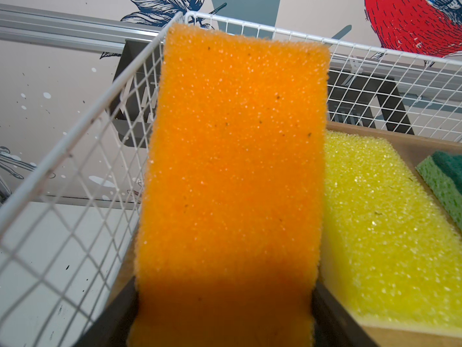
Q1. Between saying the yellow sponge near 400,232 is on the photo's right and saying it is on the photo's left, which is accurate, the second or the first?
A. the second
B. the first
A1. B

Q2. If the image were flipped vertically, which would be further left, the yellow sponge near 400,232 or the orange sponge near 232,164?
A. the orange sponge
B. the yellow sponge
A2. A

Q3. Which of the orange sponge near 232,164 or the yellow sponge near 400,232 leaves more empty space between itself and the top of the image?
A. the orange sponge
B. the yellow sponge
A3. B

